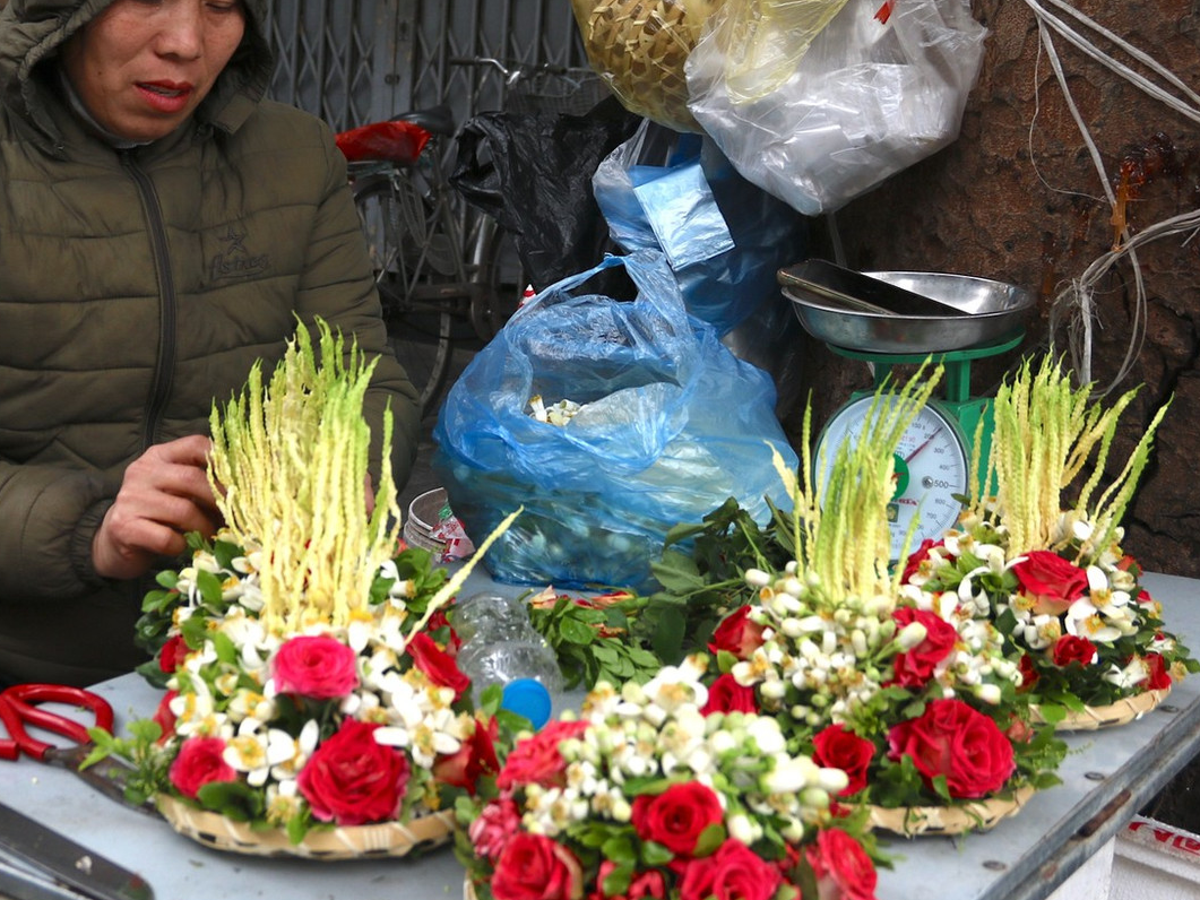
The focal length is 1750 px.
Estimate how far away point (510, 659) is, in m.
1.774
